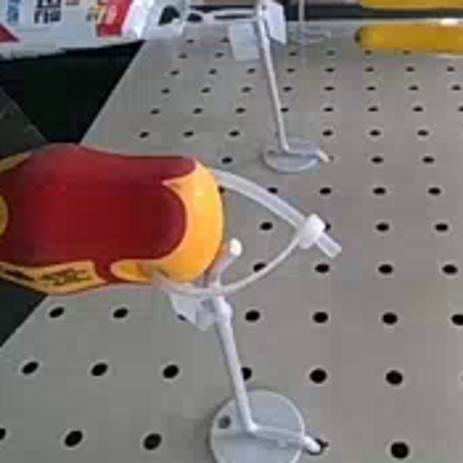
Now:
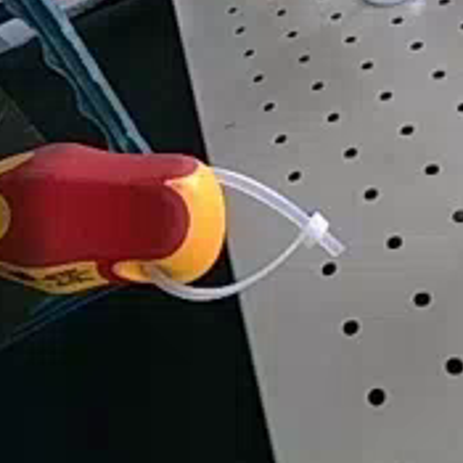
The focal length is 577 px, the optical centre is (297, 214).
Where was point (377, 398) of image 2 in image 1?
out of view
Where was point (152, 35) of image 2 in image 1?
[90, 102]
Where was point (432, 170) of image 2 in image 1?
[177, 370]
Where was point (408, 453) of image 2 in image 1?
out of view
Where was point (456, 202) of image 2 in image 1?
[162, 421]
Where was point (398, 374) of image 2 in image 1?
out of view
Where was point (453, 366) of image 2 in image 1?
out of view
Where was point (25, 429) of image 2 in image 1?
out of view
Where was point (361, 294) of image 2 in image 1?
out of view
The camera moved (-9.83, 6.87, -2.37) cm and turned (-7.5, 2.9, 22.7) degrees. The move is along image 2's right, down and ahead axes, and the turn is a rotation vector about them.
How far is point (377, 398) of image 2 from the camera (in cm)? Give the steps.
In image 1: out of view, so can't triangulate
Depth ≈ 20.2 cm
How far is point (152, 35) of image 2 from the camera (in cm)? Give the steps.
In image 1: (90, 102)
Lens distortion: small
Without the rotation = (90, 102) rotated by (7.5, -2.9, -22.7) degrees = (8, 120)
Parallax in x = 8 - 152 = -144 px
Pixels from centre = 8 - 297 = -289 px
Depth = (focal length × move right - pixels from centre × move ahead) / parallax = (577 × (-9.83) - (-289) × (-2.37)) / (-144) = (-5671.91 - 684.93) / (-144) = -6356.84 / (-144) = 44.1 cm
